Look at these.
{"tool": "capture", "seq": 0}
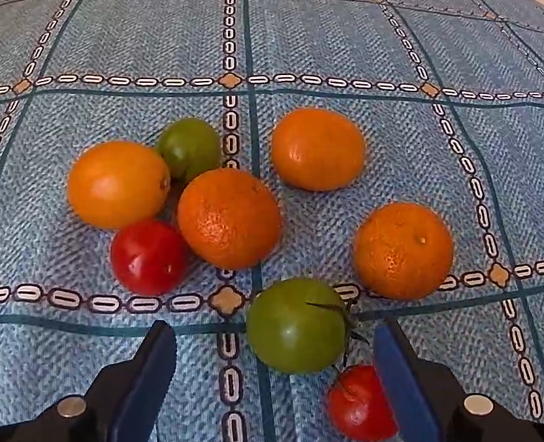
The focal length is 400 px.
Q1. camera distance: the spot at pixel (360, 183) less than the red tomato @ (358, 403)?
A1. No.

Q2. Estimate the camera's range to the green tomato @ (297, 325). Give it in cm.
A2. Somewhere near 11.9 centimeters.

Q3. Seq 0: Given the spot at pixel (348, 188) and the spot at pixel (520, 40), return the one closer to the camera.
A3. the spot at pixel (348, 188)

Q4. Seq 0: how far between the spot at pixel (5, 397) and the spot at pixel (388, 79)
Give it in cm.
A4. About 26.0 centimeters, straight-line.

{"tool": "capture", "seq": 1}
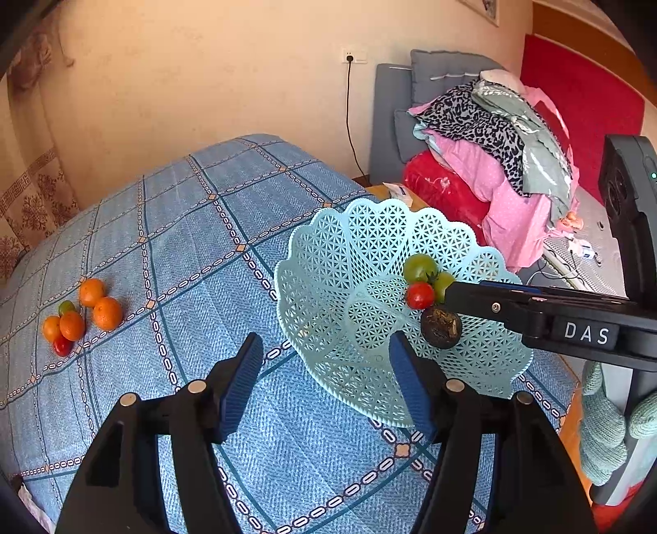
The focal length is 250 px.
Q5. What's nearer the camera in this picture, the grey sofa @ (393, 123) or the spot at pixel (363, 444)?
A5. The spot at pixel (363, 444) is in front.

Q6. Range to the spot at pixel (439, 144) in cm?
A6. I'd estimate 112.1 centimeters.

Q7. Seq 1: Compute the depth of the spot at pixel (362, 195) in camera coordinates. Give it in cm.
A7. About 34.6 centimeters from the camera.

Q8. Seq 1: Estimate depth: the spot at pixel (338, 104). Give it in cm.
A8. I'd say 118.8 centimeters.

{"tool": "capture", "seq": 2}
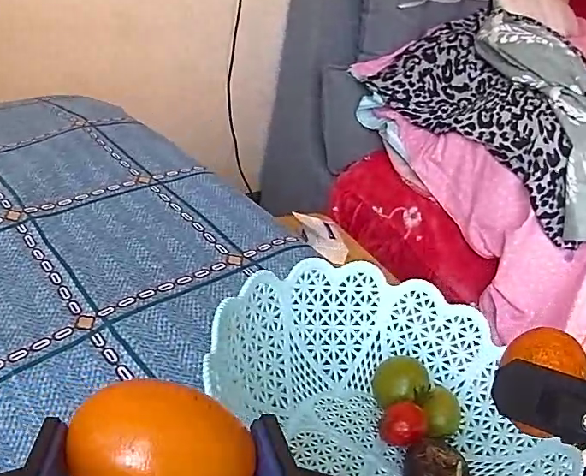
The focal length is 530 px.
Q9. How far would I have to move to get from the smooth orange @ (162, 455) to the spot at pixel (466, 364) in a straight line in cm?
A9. I'd say 27.0 centimeters.

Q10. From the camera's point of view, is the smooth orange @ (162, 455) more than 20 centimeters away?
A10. No.

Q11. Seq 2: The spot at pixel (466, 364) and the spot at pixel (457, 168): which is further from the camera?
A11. It's the spot at pixel (457, 168).

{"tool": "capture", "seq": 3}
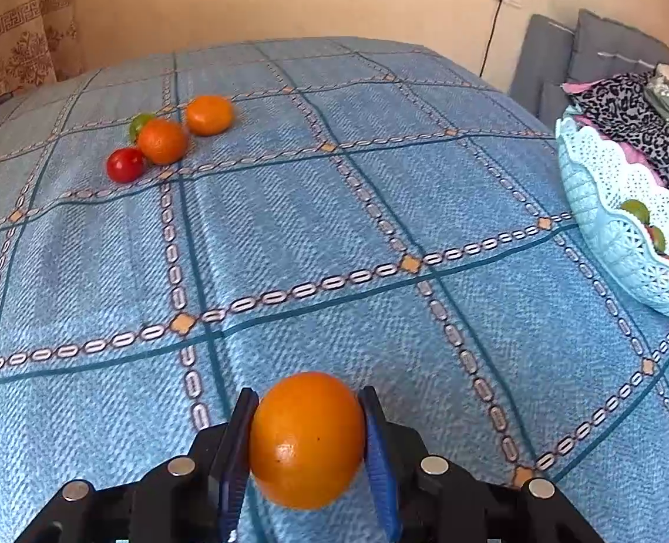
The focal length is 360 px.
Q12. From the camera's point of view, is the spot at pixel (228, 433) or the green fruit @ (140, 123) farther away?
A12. Farther: the green fruit @ (140, 123)

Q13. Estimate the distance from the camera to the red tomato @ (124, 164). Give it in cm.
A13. Its depth is about 21.7 centimeters.

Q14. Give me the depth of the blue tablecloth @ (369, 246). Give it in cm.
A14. I'd estimate 21.0 centimeters.

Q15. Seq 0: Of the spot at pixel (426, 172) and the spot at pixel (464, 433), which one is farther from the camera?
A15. The spot at pixel (426, 172) is further away.

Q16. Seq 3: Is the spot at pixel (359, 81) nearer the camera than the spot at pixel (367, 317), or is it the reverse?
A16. It's the spot at pixel (367, 317).

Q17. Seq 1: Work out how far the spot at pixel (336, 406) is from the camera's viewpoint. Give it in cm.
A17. That's 17.4 centimeters.

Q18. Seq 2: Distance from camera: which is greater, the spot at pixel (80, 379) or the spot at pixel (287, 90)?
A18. The spot at pixel (287, 90) lies farther out.

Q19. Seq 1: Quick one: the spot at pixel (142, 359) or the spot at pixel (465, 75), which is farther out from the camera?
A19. The spot at pixel (465, 75) sits farther back.

